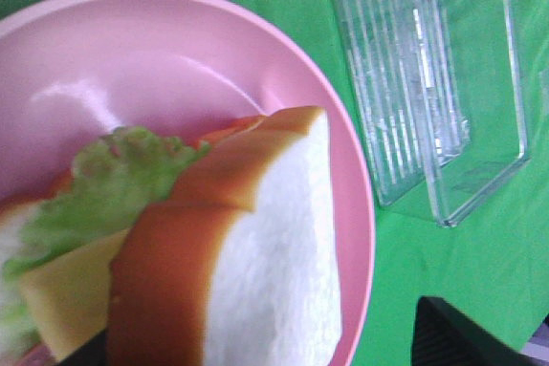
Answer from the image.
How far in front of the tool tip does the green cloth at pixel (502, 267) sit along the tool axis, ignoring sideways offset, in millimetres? It's 287 millimetres.
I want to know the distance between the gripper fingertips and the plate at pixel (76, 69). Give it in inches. Around 4.5 inches, I'd say.
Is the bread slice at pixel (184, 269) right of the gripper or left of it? Should be left.
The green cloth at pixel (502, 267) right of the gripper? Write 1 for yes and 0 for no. 1
